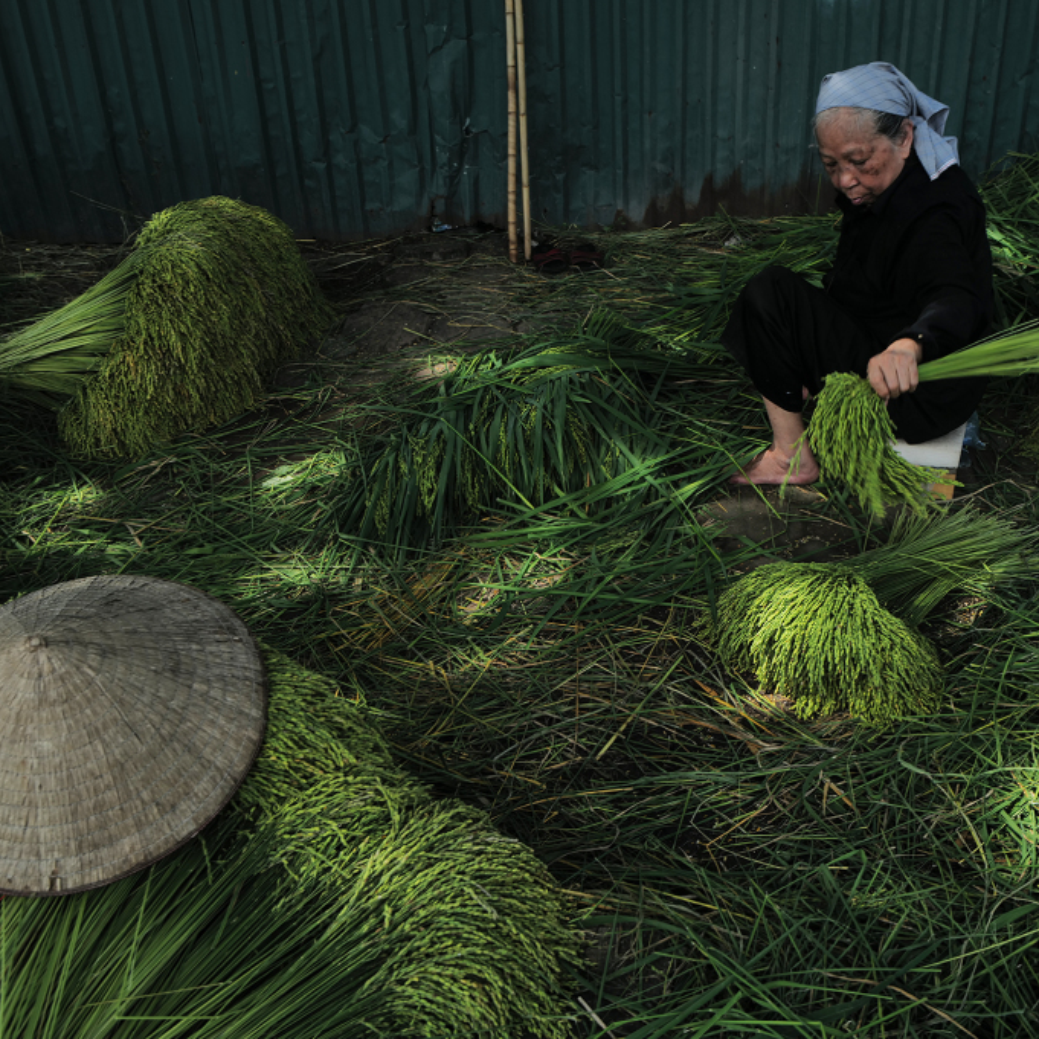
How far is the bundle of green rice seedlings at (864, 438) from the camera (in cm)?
212.3
